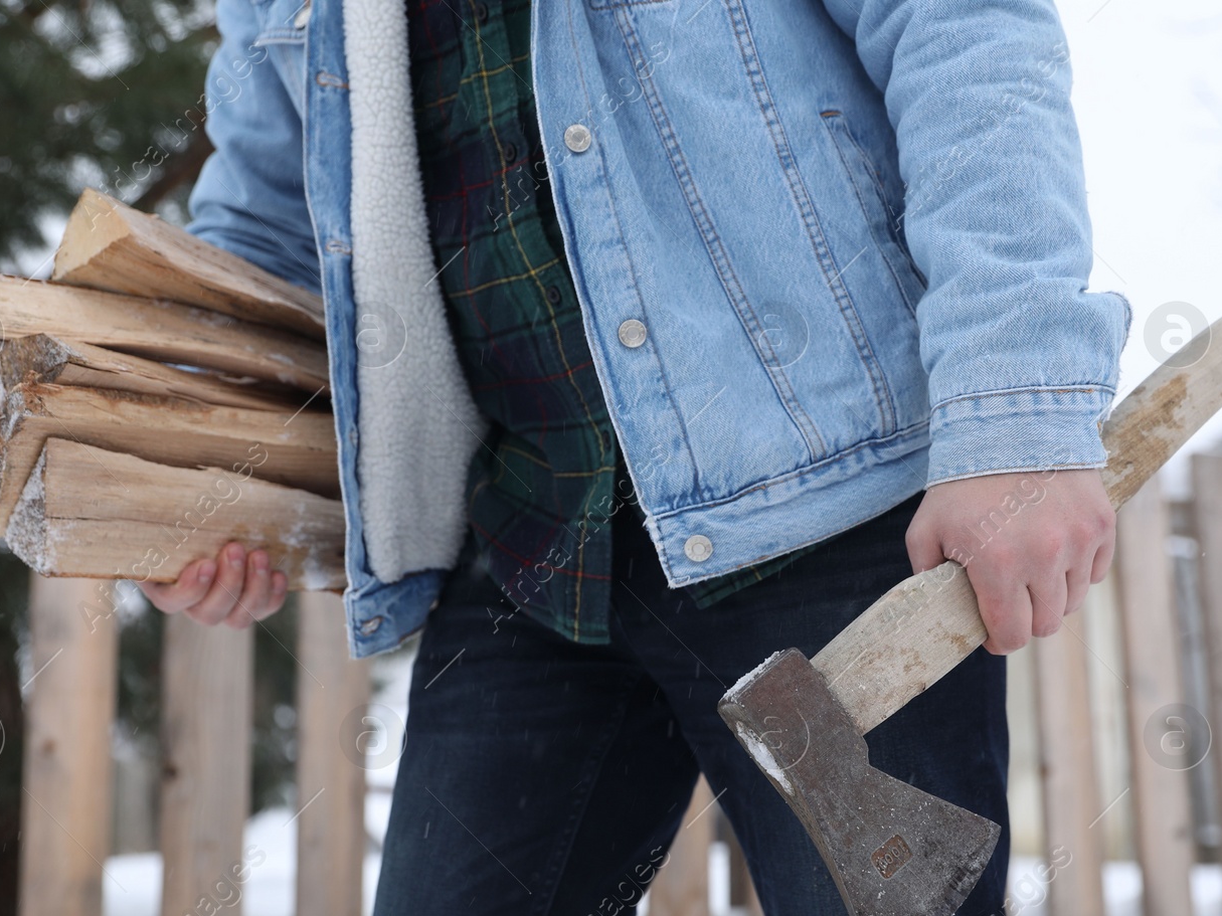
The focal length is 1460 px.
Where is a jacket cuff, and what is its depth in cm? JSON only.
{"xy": [1019, 431], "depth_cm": 74.1}
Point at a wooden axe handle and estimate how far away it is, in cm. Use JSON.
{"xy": [1135, 453], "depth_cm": 83.7}
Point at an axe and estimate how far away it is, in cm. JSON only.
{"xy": [927, 643], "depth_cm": 74.9}
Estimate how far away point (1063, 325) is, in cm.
75.2
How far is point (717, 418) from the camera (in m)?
0.82
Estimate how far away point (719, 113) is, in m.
0.83
